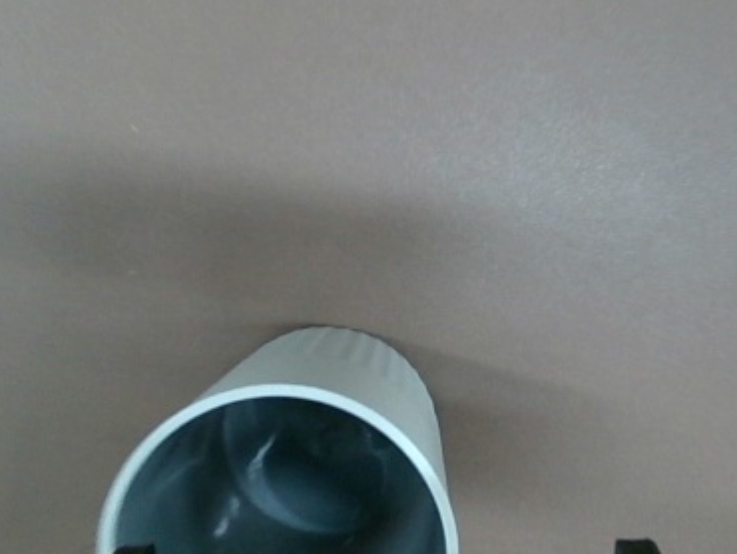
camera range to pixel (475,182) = 0.251 m
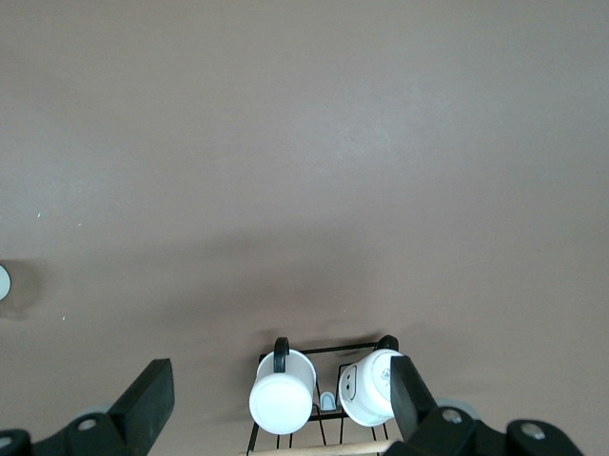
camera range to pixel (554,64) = 0.566 m
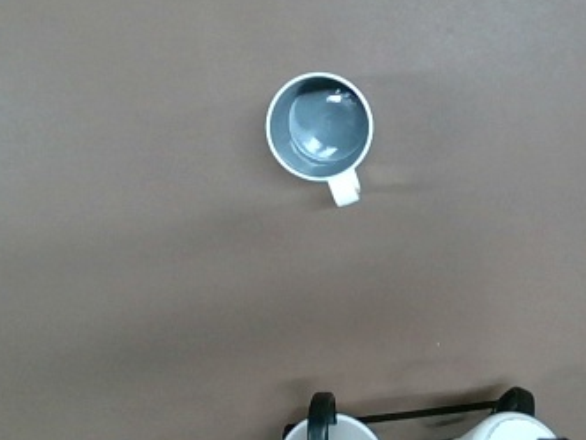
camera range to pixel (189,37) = 0.621 m
